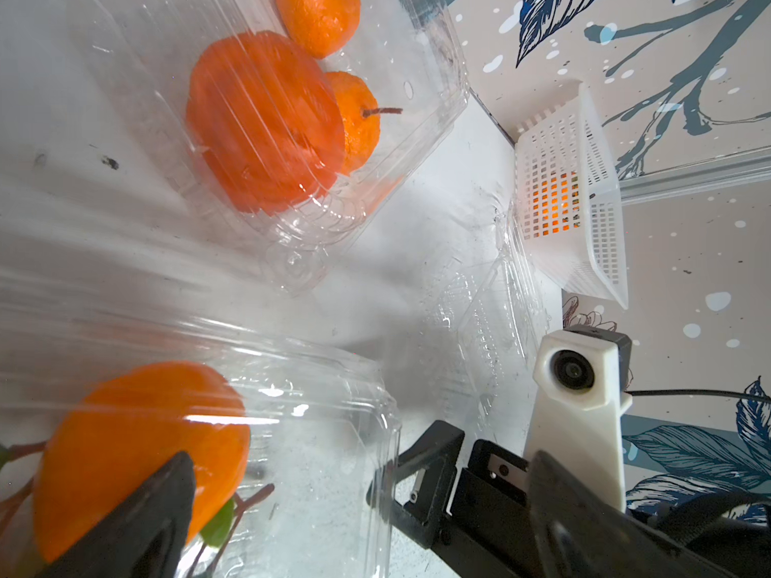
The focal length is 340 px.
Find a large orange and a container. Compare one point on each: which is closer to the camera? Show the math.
Large orange: at (317, 1), depth: about 21.1 cm
Container: at (412, 58), depth: about 35.7 cm
Depths: 21.1 < 35.7
Closer to the camera: large orange
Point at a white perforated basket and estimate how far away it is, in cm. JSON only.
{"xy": [568, 217], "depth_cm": 46.4}
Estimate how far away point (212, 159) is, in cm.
15.0
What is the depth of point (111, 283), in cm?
15.2
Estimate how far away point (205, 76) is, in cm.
13.9
